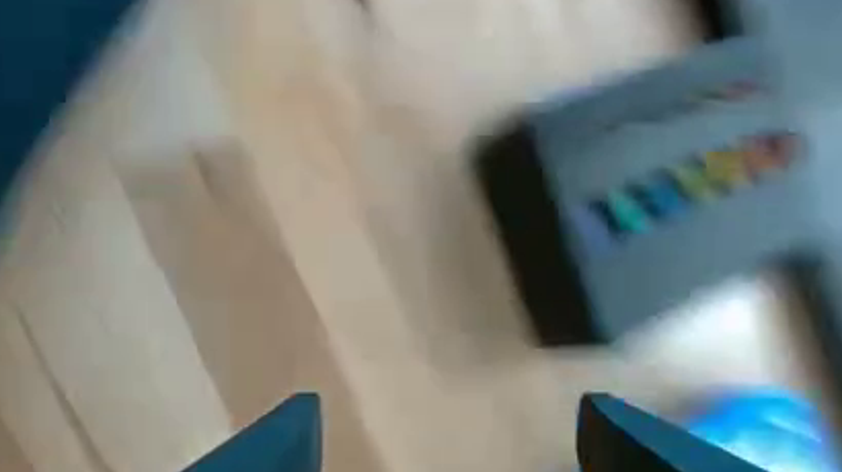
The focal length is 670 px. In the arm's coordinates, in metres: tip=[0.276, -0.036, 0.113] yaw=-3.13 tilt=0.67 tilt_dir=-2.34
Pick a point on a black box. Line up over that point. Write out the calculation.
Black box: pixel (639, 206)
Going straight down, the gripper lands at: (238, 398)
Offset right in the image ≈ 0.152 m
Offset up in the image ≈ 0.076 m
Image right, in the arm's axes = (cos(yaw), sin(yaw)) = (cos(-3.13), sin(-3.13)) = (-1.000, -0.012)
Image up, in the arm's axes = (-sin(yaw), cos(yaw)) = (0.012, -1.000)
Move = offset right · image right + offset up · image up = 0.152 · (-1.000, -0.012) + 0.076 · (0.012, -1.000) = (-0.151, -0.078) m
New position = tip + move = (0.276, -0.036) + (-0.151, -0.078) = (0.125, -0.114) m
Length of the move = √((-0.151)² + (-0.078)²) = 0.170 m
Lined up before the move (within 0.02 m)? 0.170 ≥ 0.02, so no
